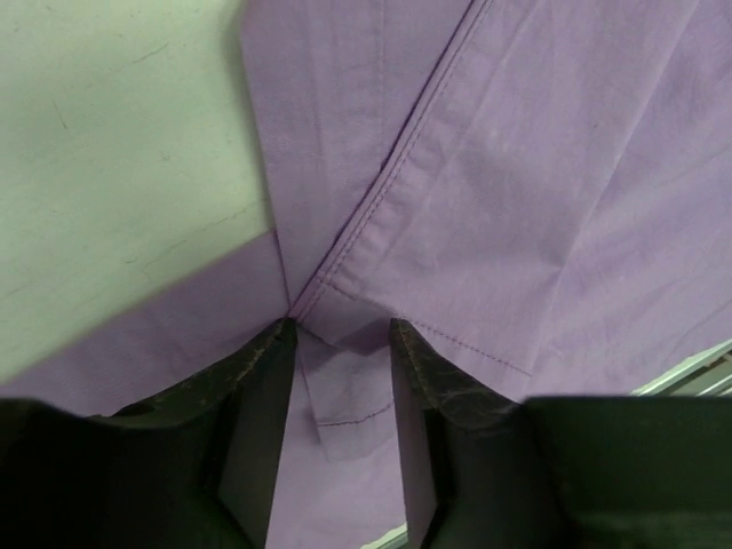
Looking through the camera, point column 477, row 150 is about 14 cm away.
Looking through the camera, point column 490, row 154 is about 14 cm away.
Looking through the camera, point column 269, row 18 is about 10 cm away.
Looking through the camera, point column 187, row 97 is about 11 cm away.
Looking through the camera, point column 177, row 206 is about 12 cm away.
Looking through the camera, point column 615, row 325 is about 20 cm away.
